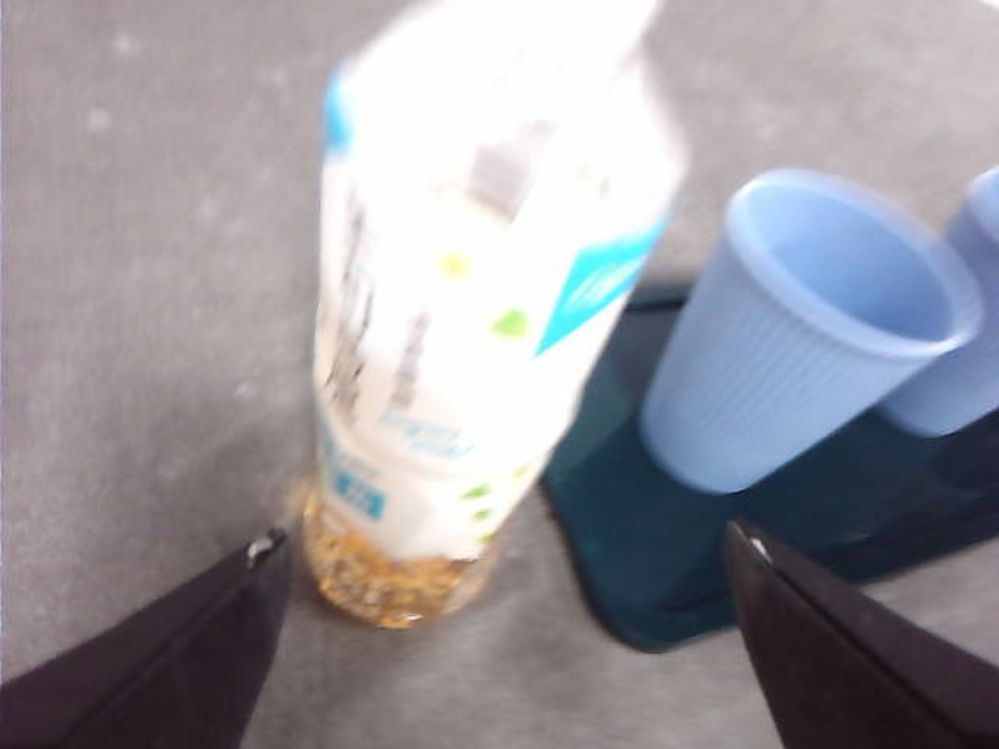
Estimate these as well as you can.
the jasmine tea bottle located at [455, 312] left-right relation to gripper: Left
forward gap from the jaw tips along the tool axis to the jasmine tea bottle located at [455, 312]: 0.9 cm
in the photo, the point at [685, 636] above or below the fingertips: Below
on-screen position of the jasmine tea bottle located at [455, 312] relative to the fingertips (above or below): Above
